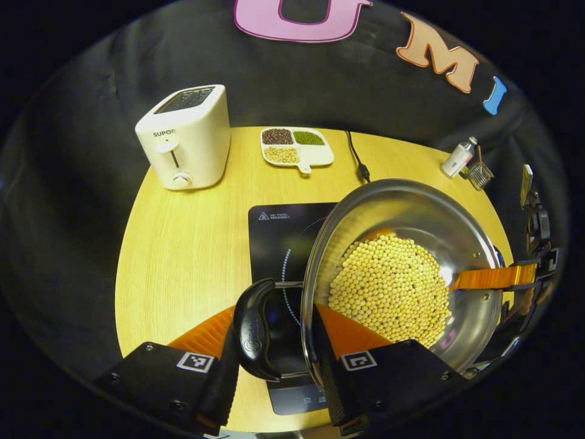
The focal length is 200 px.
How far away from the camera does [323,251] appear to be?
13.0 centimetres

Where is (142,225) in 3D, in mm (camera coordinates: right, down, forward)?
(-244, 10, 251)

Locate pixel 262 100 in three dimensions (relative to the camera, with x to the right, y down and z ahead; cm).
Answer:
(-6.6, -32.3, 38.2)

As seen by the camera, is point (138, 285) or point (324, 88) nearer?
point (138, 285)

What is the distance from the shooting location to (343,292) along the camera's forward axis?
0.565ft

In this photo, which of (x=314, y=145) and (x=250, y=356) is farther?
(x=314, y=145)

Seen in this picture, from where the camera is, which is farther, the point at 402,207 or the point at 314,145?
the point at 314,145

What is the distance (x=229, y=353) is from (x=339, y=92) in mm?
546

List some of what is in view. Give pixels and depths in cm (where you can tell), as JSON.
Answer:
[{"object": "wooden table", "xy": [180, 256], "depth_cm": 23.8}, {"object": "small white bottle", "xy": [459, 157]}, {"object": "black cord", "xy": [356, 158]}, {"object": "steel pot", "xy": [411, 213], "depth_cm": 19.4}, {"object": "black induction cooktop", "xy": [277, 235], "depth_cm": 22.6}, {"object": "white toaster", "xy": [185, 137], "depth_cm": 20.9}]

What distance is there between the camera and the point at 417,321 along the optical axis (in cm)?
15.7

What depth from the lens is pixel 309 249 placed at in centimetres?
22.1

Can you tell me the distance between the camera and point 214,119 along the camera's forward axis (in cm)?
24.2

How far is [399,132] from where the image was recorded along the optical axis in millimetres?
496

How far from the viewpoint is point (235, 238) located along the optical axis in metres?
0.269

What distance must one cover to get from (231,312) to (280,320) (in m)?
0.077

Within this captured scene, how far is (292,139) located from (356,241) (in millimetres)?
321

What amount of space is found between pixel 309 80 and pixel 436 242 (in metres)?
0.443

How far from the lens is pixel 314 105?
40.9 centimetres
